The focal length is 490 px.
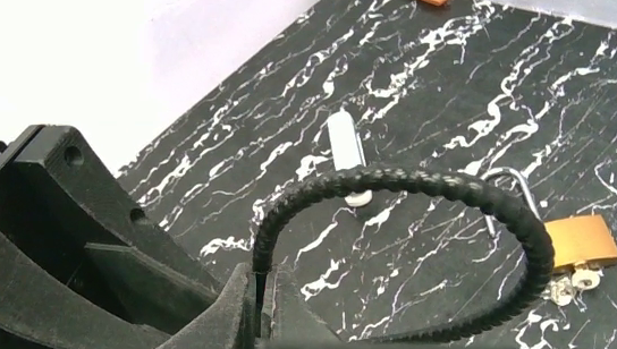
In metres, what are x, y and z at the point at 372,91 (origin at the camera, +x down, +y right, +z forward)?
(-0.106, 0.082, 0.652)

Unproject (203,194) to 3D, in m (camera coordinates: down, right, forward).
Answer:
(0.026, -0.134, 0.623)

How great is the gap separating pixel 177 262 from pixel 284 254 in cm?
34.5

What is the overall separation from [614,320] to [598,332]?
16mm

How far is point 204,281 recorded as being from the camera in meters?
0.18

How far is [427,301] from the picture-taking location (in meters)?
0.44

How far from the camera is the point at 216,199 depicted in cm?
60.9

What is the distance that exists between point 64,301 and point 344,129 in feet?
1.40

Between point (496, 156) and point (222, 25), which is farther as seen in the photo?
point (222, 25)

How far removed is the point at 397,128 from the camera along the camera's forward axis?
1.946 feet

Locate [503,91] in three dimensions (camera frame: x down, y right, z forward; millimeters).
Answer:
(-94, 222, 580)

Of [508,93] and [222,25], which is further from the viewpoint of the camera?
[222,25]

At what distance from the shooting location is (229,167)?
2.106ft

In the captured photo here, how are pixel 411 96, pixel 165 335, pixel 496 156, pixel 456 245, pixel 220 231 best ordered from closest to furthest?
pixel 165 335
pixel 456 245
pixel 496 156
pixel 220 231
pixel 411 96

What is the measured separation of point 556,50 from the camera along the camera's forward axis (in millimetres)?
598

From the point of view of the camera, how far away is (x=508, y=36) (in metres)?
0.64

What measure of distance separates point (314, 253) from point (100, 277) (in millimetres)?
342

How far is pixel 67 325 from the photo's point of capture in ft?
0.47

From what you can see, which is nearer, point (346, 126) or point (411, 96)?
point (346, 126)

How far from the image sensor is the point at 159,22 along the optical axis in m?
0.73

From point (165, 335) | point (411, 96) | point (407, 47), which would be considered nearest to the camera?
point (165, 335)

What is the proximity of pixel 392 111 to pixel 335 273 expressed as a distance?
0.754ft

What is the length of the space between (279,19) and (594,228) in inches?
23.53
